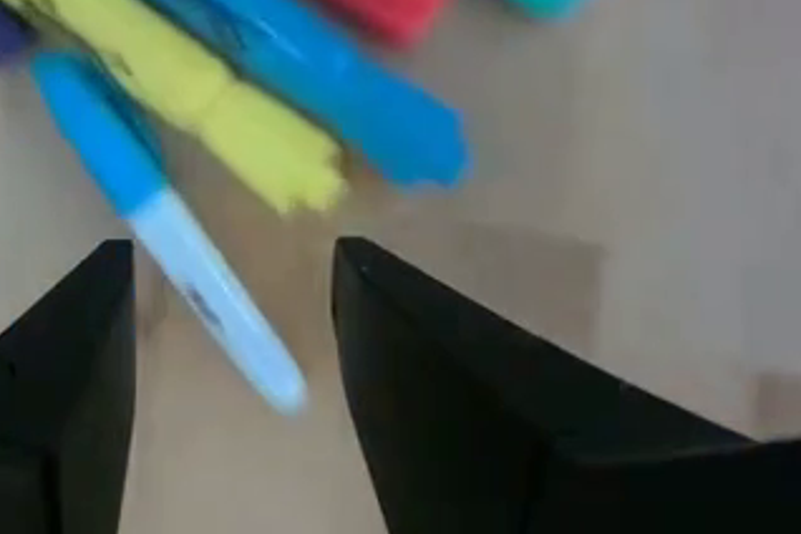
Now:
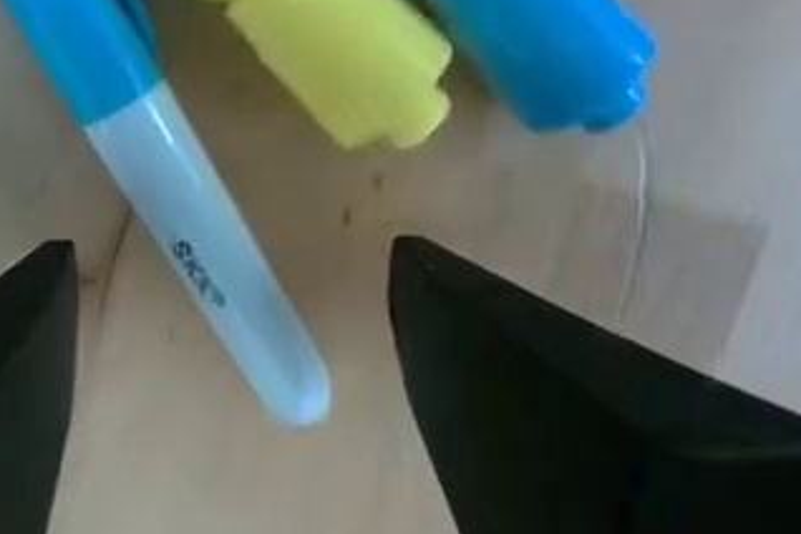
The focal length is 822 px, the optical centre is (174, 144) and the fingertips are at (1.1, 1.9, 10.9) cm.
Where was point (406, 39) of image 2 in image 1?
[302, 139]
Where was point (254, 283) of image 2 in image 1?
[243, 312]
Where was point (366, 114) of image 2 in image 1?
[287, 189]
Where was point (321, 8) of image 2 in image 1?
[248, 128]
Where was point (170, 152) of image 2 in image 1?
[179, 229]
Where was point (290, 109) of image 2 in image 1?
[248, 194]
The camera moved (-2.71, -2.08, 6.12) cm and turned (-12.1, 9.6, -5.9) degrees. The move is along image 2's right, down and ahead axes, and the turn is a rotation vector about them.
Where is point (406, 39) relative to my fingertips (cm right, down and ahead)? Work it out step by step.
Match in image 1: (302, 139)
Lens distortion: small
With the camera's turn undone = (302, 139) rotated by (12.1, -9.6, 5.9) degrees = (173, -30)
Shift in x = 173 - 406 = -233 px
Pixels from centre = 173 - 174 = -1 px
Depth = (focal length * move right - pixels from centre * move ahead) / shift = (822 * (-2.71) - (-1) * 6.12) / (-233) = (-2227.62 - (-6.12)) / (-233) = -2221.5 / (-233) = 9.5 cm
Right of the camera = (x - centre x) * depth / focal length = (406 - 174) * 9.5 / 822 = 2.7 cm
Down from the camera = (y - centre y) * depth / focal length = (39 - 144) * 9.5 / 822 = -1.2 cm
Offset = (right, down, depth) - fingertips = (2.7, -1.2, 9.5) - (1.1, 1.9, 10.9) = (1.6, -3.1, -1.4) cm
Between the fingers? no
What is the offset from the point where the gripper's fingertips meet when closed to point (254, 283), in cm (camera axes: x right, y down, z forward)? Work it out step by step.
Match in image 1: (243, 312)
Lens distortion: small
With the camera's turn undone = (243, 312) rotated by (12.1, -9.6, 5.9) degrees = (96, 135)
Shift in x = 96 - 254 = -158 px
Pixels from centre = 96 - 174 = -78 px
Depth = (focal length * move right - pixels from centre * move ahead) / shift = (822 * (-2.71) - (-78) * 6.12) / (-158) = (-2227.62 - (-477.36)) / (-158) = -1750.26 / (-158) = 11.1 cm
Right of the camera = (x - centre x) * depth / focal length = (254 - 174) * 11.1 / 822 = 1.1 cm
Down from the camera = (y - centre y) * depth / focal length = (283 - 144) * 11.1 / 822 = 1.9 cm
Offset = (right, down, depth) - fingertips = (1.1, 1.9, 11.1) - (1.1, 1.9, 10.9) = (0.0, 0.0, 0.2) cm
Between the fingers? yes
